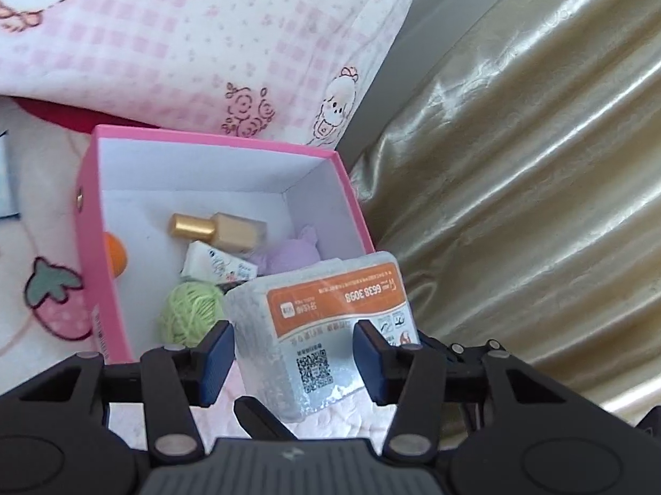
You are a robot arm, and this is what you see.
Moving the orange dental-clinic label over to the open pink box near (228, 150) requires a horizontal shift in the frame to the left.
In image terms, the vertical direction the orange dental-clinic label must move to reach the pink checked pillow near (159, 14) is up.
The orange dental-clinic label is placed, relative to the pink checked pillow near (159, 14), to the right in this shot.
In distance from the camera, the orange dental-clinic label compared with the gold-capped bottle is closer.
The position of the open pink box near (228, 150), relative to the gold-capped bottle near (218, 228) in the camera's left/right, up/down and forward/back directions, is 0.01 meters right, 0.08 meters up and 0.02 meters back.
